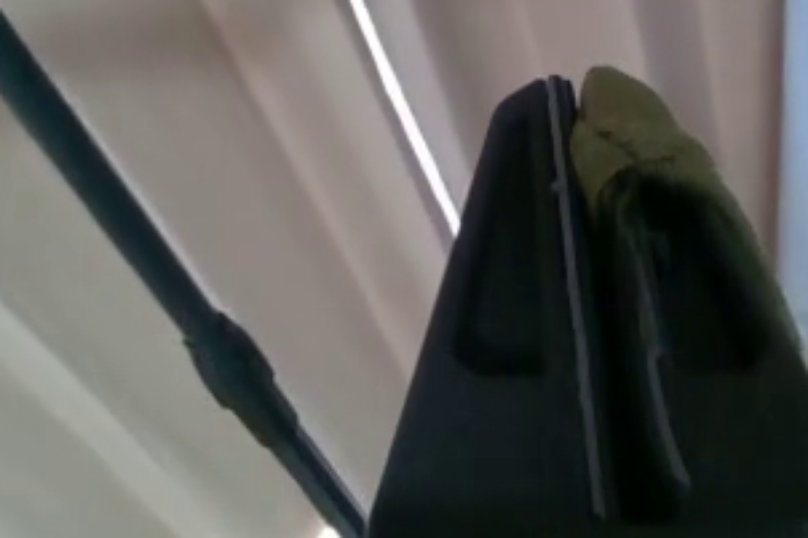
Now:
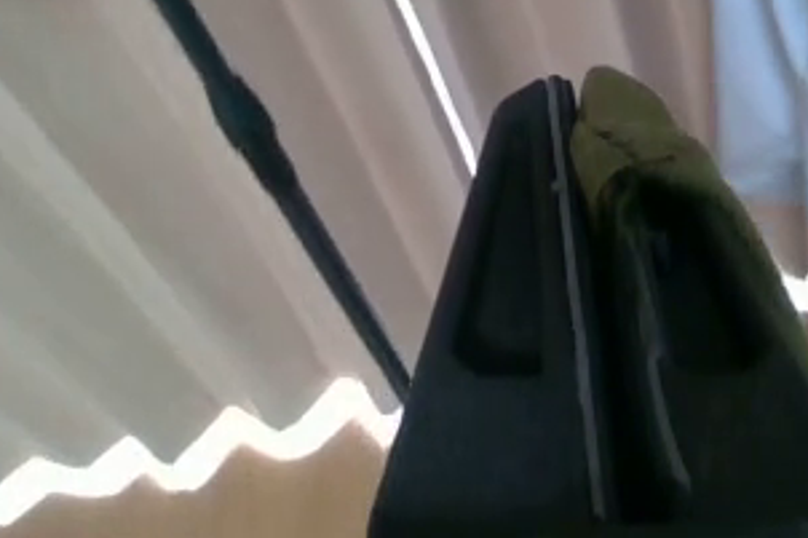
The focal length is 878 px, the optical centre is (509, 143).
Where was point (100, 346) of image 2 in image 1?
[59, 503]
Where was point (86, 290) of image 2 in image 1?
[44, 449]
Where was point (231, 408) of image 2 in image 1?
out of view
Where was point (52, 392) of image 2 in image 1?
out of view
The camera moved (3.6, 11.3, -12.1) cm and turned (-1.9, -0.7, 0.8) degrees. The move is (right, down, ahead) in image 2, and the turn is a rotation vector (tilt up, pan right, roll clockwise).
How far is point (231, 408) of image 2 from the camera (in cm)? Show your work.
Same point in image 1: out of view, so can't triangulate
Depth by eye: about 122.0 cm
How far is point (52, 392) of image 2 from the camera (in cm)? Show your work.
Same point in image 1: out of view, so can't triangulate
Depth by eye: about 112.6 cm
